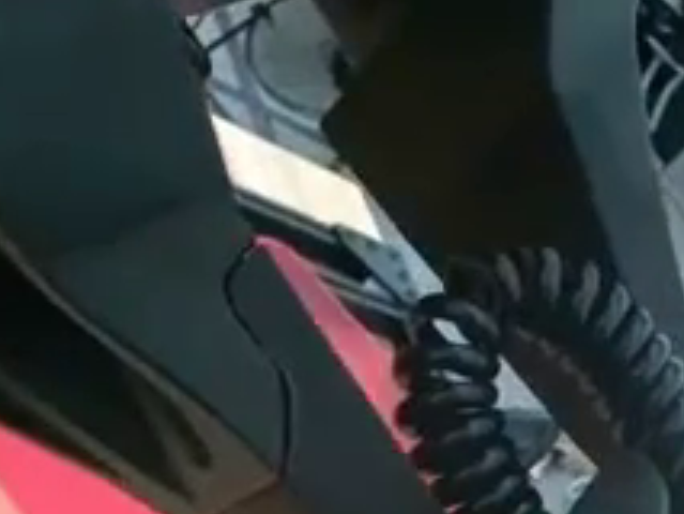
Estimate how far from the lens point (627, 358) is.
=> about 10.5 cm
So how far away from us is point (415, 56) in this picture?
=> about 13.1 cm
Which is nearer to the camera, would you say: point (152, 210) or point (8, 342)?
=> point (152, 210)
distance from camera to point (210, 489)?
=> about 9.7 cm
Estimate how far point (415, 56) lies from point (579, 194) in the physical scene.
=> about 2.9 cm
